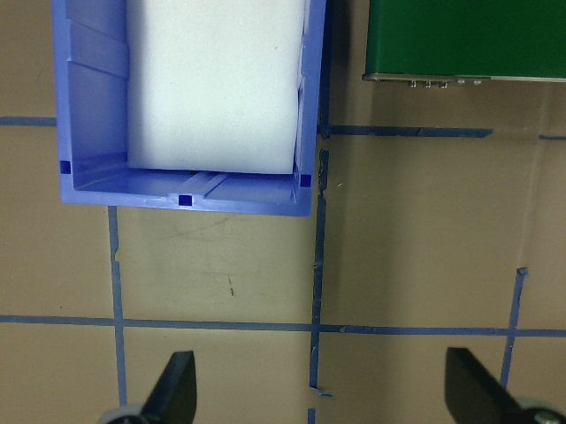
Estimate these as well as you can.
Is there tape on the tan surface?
Yes, dark blue tape.
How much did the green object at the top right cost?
I can't tell its price from the photo.
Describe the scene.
A blue-purple plastic bin with a white slab-like item inside sits on a tan surface marked with a grid of dark blue tape. A green object with a metallic edge is partly visible at the top right. Two dark gripper fingers show at the bottom of the view.
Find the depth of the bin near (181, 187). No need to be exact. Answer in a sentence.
It's 36 cm away.
